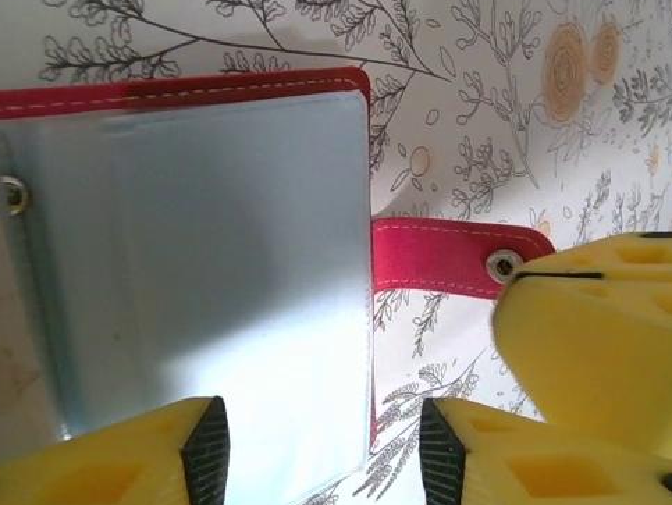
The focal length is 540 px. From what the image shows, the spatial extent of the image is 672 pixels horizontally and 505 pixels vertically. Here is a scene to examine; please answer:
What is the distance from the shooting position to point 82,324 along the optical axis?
3.47 inches

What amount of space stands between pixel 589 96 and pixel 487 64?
0.285 ft

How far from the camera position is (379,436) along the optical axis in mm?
175

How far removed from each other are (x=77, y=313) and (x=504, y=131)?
155 millimetres

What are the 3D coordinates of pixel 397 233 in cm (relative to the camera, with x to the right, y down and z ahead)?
(1.6, -0.5, 14.7)

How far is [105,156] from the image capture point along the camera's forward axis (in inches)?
3.33

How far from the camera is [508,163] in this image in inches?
7.78

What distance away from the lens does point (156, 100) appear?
9.2 centimetres

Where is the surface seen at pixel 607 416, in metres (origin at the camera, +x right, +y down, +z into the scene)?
(0.043, 0.026, 0.088)

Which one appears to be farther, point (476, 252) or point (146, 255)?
point (476, 252)

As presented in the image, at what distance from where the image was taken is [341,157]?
0.117m

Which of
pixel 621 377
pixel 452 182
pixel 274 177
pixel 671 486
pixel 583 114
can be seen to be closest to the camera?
pixel 671 486

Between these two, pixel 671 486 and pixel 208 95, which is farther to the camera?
pixel 208 95

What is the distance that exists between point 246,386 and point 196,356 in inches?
0.62

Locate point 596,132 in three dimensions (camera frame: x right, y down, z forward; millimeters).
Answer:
(119, -55, 249)

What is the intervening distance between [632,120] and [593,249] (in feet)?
0.662

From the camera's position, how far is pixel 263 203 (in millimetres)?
106

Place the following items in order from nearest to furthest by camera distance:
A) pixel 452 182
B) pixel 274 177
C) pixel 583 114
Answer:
1. pixel 274 177
2. pixel 452 182
3. pixel 583 114

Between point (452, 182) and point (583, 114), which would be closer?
point (452, 182)

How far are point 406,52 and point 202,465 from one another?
0.116 meters

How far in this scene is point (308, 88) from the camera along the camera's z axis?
0.119 m

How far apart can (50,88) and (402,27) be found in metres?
0.093

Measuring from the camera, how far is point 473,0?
0.163 meters
